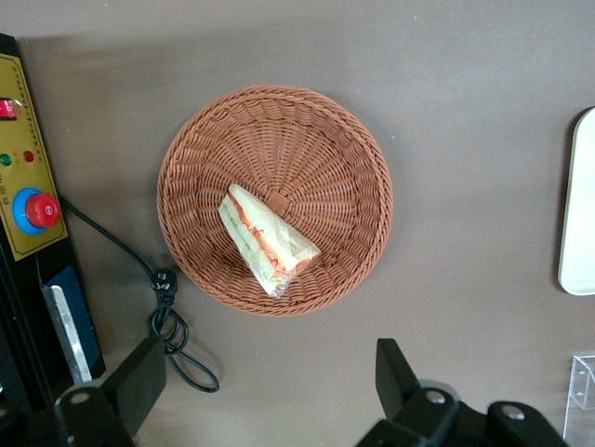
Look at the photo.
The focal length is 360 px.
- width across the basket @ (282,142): 291 mm
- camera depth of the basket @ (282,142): 466 mm
